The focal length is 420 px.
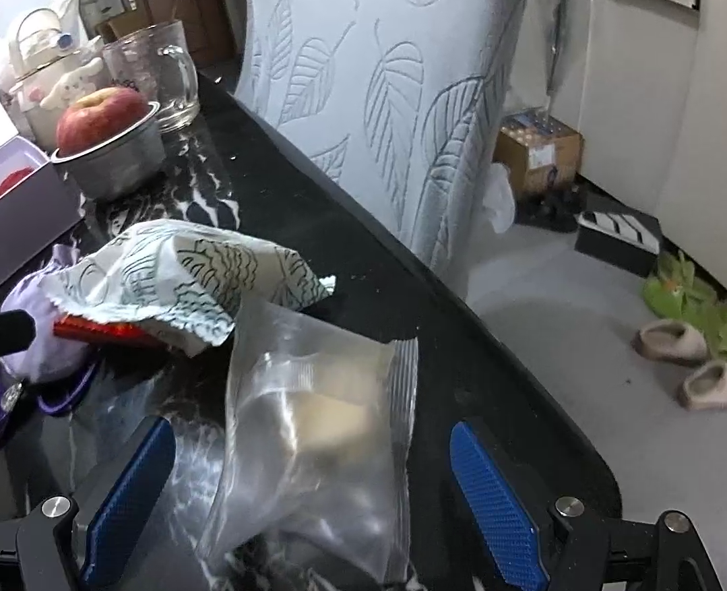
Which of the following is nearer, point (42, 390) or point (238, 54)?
point (42, 390)

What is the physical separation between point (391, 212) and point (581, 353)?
2.776 feet

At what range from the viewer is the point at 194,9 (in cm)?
287.6

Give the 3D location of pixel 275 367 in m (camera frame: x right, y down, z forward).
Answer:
(-0.025, 0.021, 0.117)

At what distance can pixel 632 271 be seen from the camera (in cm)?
113.5

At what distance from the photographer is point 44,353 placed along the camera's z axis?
0.499ft

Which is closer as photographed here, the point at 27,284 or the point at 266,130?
the point at 27,284

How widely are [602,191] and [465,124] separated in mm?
1366

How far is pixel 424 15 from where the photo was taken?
30.0cm

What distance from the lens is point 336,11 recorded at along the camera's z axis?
38.7cm

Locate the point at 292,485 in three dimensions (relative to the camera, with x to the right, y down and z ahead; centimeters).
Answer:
(-1.7, 4.9, 9.9)

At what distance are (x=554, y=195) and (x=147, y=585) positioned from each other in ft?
5.10

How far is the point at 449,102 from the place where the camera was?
309mm

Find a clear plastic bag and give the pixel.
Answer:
[322, 439]

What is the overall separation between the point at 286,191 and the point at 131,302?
0.16 m

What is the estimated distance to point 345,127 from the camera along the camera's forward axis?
41.1cm

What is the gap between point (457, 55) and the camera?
0.28 meters

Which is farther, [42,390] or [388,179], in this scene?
[388,179]
